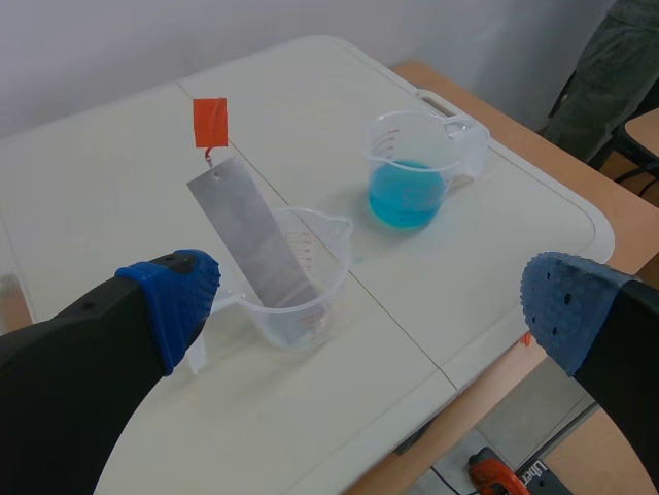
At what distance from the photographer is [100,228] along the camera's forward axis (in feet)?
1.348

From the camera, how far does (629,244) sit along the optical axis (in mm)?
664

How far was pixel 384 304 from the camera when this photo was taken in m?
0.366

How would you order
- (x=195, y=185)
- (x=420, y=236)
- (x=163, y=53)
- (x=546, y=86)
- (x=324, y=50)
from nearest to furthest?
1. (x=195, y=185)
2. (x=420, y=236)
3. (x=324, y=50)
4. (x=163, y=53)
5. (x=546, y=86)

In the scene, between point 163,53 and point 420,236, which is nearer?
point 420,236

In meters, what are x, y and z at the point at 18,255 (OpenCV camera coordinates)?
(-0.303, 0.000, 0.385)

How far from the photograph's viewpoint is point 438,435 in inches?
19.96

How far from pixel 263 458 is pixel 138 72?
667mm

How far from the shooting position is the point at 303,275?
1.101 feet

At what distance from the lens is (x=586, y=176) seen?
2.494 feet

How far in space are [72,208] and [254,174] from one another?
195 mm

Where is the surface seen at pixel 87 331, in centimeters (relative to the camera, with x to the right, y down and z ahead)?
(-4.3, 1.3, 7.0)

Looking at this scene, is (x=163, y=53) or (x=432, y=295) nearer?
(x=432, y=295)

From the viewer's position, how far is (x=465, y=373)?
32.9 centimetres

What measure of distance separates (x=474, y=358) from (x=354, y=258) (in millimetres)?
141

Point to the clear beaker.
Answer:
(310, 299)

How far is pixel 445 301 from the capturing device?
370 mm

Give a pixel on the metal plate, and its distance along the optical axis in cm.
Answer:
[252,237], 30.5 cm

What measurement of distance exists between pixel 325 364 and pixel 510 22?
50.39 inches
